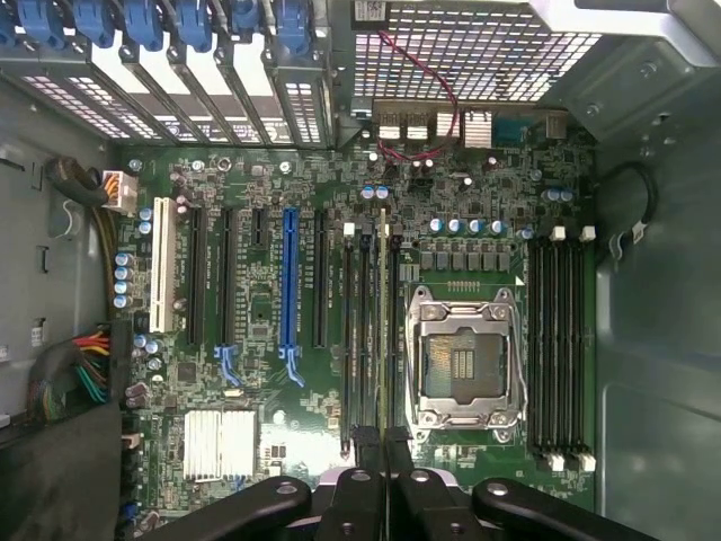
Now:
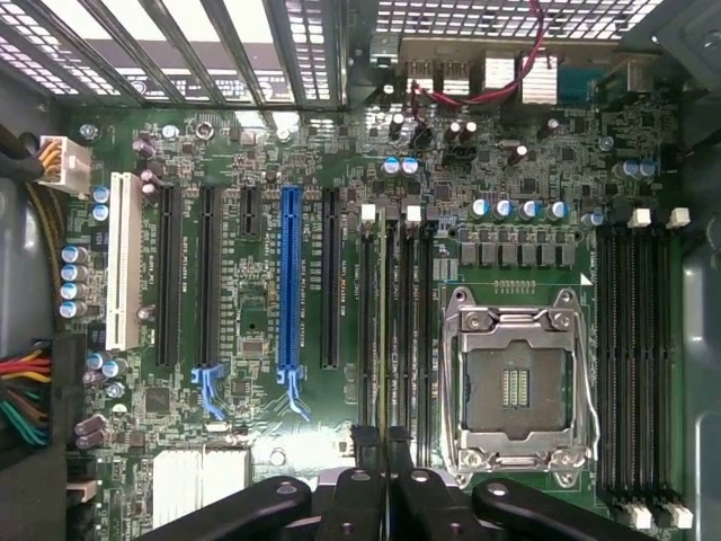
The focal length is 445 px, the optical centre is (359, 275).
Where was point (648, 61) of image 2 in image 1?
[562, 115]
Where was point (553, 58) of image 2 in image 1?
[488, 113]
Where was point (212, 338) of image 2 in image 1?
[229, 324]
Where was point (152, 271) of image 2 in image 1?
[183, 272]
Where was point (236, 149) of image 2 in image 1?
[248, 179]
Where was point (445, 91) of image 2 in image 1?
[409, 136]
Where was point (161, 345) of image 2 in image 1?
[191, 329]
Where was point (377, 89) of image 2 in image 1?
[358, 133]
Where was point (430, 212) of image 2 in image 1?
[396, 228]
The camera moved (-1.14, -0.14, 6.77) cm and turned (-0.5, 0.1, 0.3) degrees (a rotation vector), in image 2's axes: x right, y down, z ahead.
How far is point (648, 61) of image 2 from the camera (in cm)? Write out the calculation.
In image 1: (562, 115)
Lens distortion: small
With the camera's turn undone = (562, 115) rotated by (0.5, -0.1, -0.3) degrees = (561, 110)
Shift in x = 561 − 648 = -87 px
Pixels from centre = 561 − 359 = 202 px
Depth = (focal length × move right − pixels from centre × move ahead) / shift = (445 × (-1.14) − 202 × 6.77) / (-87) = (-507.3 − 1367.54) / (-87) = -1874.84 / (-87) = 21.5 cm
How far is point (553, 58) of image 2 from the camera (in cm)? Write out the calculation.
In image 1: (488, 113)
Lens distortion: small
With the camera's turn undone = (488, 113) rotated by (0.5, -0.1, -0.3) degrees = (487, 108)
Shift in x = 487 − 553 = -66 px
Pixels from centre = 487 − 359 = 128 px
Depth = (focal length × move right − pixels from centre × move ahead) / shift = (445 × (-1.14) − 128 × 6.77) / (-66) = (-507.3 − 866.56) / (-66) = -1373.86 / (-66) = 20.8 cm
